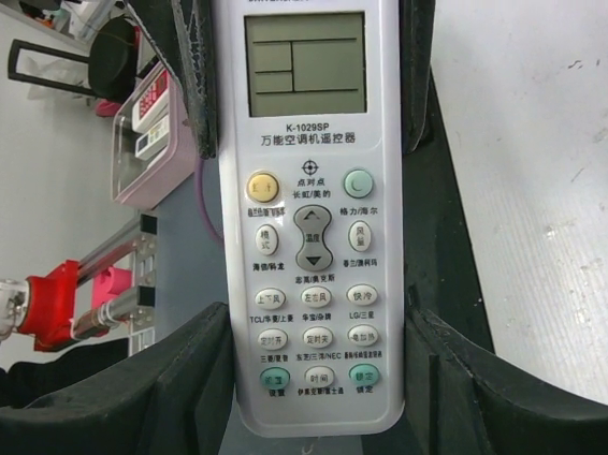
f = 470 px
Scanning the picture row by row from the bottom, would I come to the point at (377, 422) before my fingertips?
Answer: Yes.
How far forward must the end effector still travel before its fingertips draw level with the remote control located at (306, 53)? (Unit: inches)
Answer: The remote control located at (306, 53) is 1.3 inches ahead.
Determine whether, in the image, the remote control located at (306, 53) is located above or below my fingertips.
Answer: The remote control located at (306, 53) appears above the fingertips in the image.
